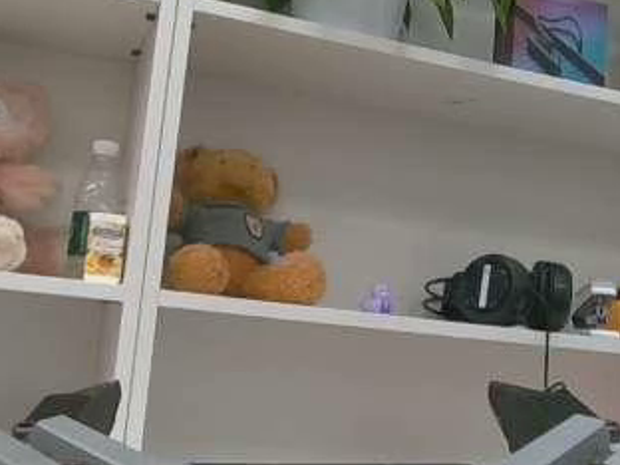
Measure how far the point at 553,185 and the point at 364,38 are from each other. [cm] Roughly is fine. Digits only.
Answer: 52
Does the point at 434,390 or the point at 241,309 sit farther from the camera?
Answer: point at 434,390
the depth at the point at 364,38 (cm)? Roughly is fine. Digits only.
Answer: 97
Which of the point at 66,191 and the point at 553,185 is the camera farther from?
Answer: point at 553,185
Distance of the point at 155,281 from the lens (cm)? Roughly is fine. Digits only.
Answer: 85
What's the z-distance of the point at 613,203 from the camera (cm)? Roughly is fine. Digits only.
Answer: 137
